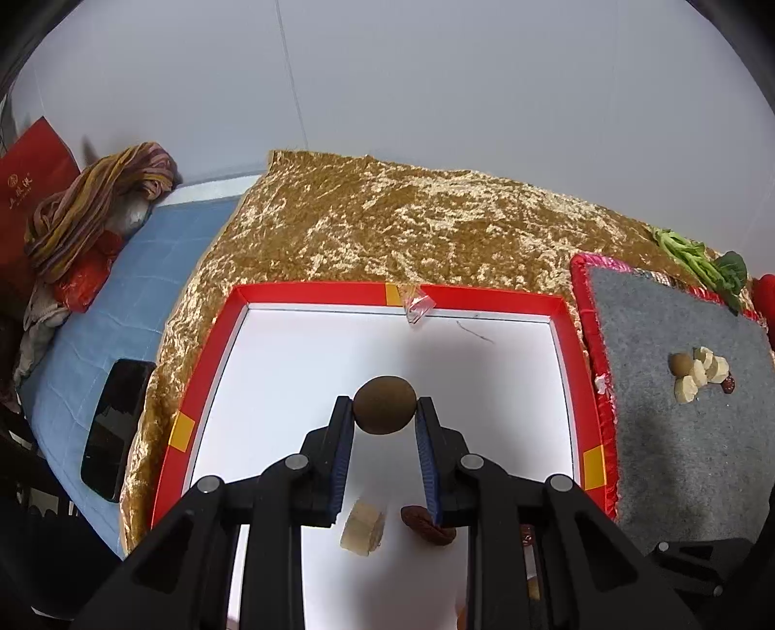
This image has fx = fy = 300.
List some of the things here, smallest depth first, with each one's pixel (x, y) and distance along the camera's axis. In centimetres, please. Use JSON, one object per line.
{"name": "beige cylindrical piece", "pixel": [363, 530], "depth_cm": 11.5}
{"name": "dried red date", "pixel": [417, 518], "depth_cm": 12.9}
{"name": "white tray with red rim", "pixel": [507, 370], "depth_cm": 19.0}
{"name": "clear plastic piece", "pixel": [416, 303], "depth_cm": 19.8}
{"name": "gold velvet cloth", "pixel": [312, 216], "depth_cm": 29.1}

